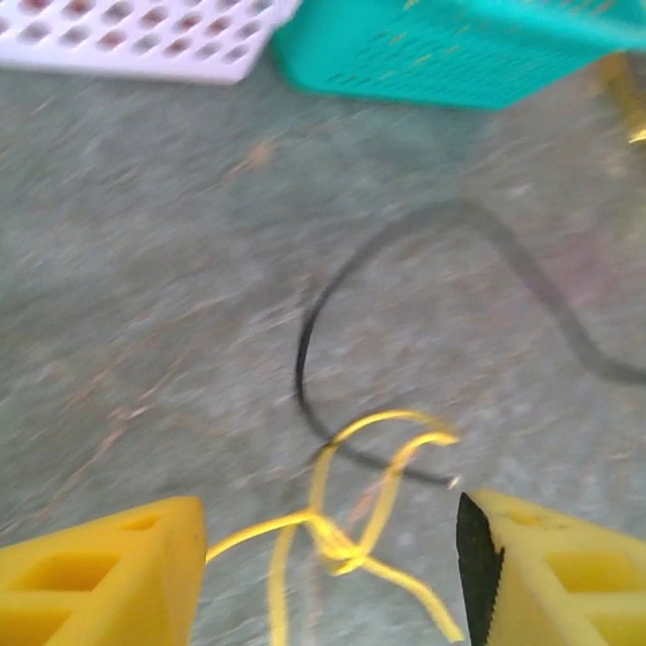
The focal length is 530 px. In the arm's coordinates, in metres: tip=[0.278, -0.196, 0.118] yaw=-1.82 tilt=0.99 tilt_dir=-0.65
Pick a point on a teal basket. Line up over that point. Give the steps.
Teal basket: at (450, 53)
Going straight down, the gripper lands at: (167, 544)
Offset right in the image ≈ 0.108 m
Offset up in the image ≈ 0.243 m
Image right, in the arm's axes = (cos(yaw), sin(yaw)) = (cos(-1.82), sin(-1.82)) = (-0.247, -0.969)
Image up, in the arm's axes = (-sin(yaw), cos(yaw)) = (0.969, -0.247)
Move = offset right × image right + offset up × image up = 0.108 × (-0.247, -0.969) + 0.243 × (0.969, -0.247) = (0.209, -0.165) m
New position = tip + move = (0.278, -0.196) + (0.209, -0.165) = (0.487, -0.361) m
Length of the move = √(0.209² + (-0.165)²) = 0.266 m
Lined up before moving (within 0.02 m)? 0.266 ≥ 0.02, so no
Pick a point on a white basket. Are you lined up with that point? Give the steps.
White basket: at (207, 41)
Going straight down, the gripper lands at: (167, 544)
Offset right in the image ≈ -0.014 m, after correcting for the viewing angle (in raw pixels, the point is right of the landing spot)
Offset up in the image ≈ 0.212 m
Image right, in the arm's axes = (cos(yaw), sin(yaw)) = (cos(-1.82), sin(-1.82)) = (-0.247, -0.969)
Image up, in the arm's axes = (-sin(yaw), cos(yaw)) = (0.969, -0.247)
Move = offset right × image right + offset up × image up = -0.014 × (-0.247, -0.969) + 0.212 × (0.969, -0.247) = (0.209, -0.039) m
New position = tip + move = (0.278, -0.196) + (0.209, -0.039) = (0.487, -0.235) m
Length of the move = √(0.209² + (-0.039)²) = 0.213 m
Lined up (within 0.02 m)? 0.213 ≥ 0.02, so no
